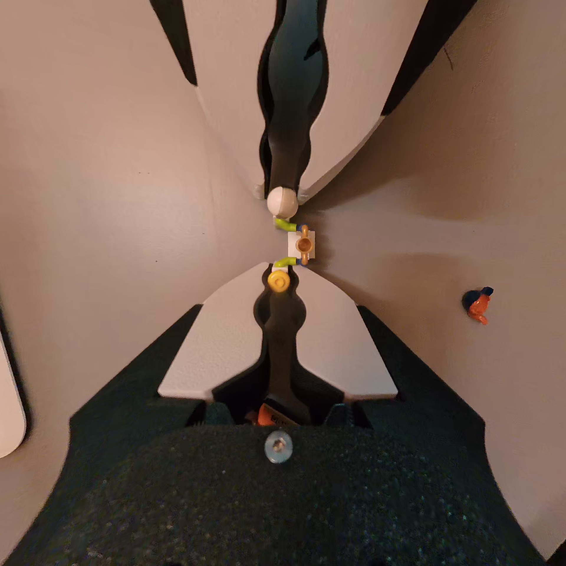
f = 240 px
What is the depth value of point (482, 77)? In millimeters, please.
That's 130 millimeters.

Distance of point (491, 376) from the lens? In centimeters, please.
Estimated at 15 centimeters.

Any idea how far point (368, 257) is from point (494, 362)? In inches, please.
I'd say 4 inches.

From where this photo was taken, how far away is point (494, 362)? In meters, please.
Depth: 0.15 meters.

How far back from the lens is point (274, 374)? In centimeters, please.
16 centimeters.

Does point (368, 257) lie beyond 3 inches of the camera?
yes

